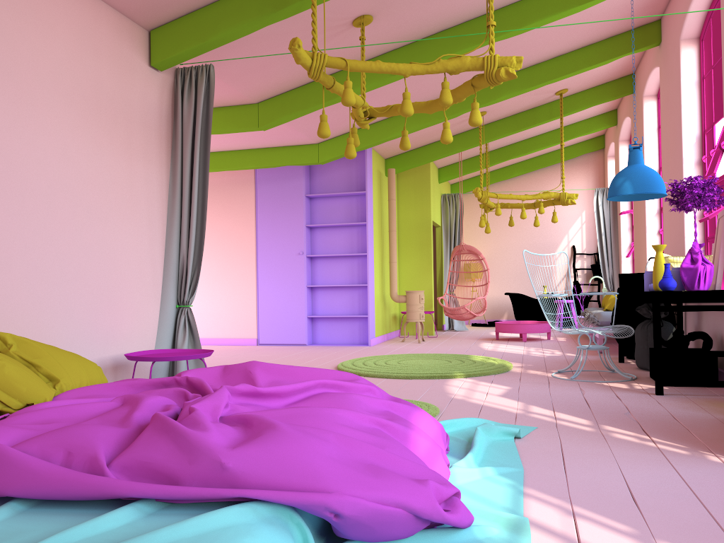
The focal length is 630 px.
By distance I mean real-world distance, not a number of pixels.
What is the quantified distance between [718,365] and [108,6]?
582cm

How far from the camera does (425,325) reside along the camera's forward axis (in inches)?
450

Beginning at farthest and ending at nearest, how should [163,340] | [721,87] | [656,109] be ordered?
[656,109] > [721,87] > [163,340]

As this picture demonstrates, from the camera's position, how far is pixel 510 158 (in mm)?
12103

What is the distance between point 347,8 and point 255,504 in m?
4.69

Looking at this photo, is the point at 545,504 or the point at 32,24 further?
the point at 32,24

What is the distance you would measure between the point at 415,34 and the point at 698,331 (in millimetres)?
3883

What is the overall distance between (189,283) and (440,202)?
27.5ft

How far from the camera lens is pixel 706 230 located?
21.9ft

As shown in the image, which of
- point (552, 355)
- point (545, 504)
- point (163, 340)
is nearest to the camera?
point (545, 504)

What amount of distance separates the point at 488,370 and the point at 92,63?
14.3 ft

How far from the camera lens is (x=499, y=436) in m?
3.57

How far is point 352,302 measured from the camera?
9.77 m

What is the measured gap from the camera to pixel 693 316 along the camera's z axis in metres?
6.47

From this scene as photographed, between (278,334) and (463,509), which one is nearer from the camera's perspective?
(463,509)

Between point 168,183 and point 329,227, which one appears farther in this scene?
point 329,227

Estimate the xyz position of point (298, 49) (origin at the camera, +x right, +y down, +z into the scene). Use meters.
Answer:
(-0.42, -1.52, 4.16)

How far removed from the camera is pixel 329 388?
2.97 meters

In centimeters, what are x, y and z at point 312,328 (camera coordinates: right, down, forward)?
(-79, 79, 993)

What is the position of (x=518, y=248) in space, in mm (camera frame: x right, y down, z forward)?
(3544, -684, 14189)

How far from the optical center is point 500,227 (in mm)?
14298

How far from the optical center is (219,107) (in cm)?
701

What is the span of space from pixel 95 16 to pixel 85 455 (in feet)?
11.4
